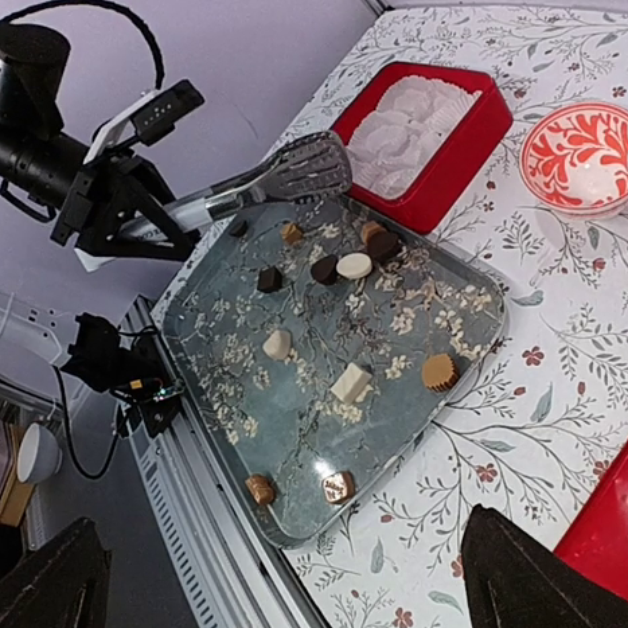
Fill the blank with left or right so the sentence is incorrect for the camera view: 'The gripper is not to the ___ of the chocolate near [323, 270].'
left
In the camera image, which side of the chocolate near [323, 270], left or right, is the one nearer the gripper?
left
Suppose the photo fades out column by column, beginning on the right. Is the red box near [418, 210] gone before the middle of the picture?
yes
